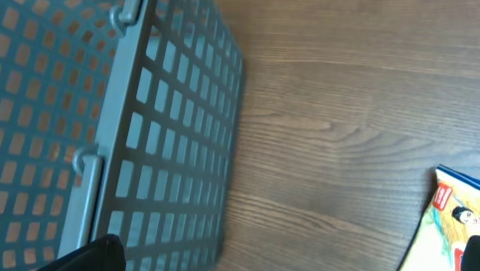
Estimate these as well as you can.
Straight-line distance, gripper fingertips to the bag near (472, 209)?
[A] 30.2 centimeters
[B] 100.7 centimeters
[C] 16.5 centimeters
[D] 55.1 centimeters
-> [A] 30.2 centimeters
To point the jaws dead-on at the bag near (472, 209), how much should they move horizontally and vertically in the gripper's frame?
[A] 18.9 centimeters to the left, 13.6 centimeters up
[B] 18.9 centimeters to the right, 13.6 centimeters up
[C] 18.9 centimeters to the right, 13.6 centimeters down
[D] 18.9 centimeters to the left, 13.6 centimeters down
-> [C] 18.9 centimeters to the right, 13.6 centimeters down
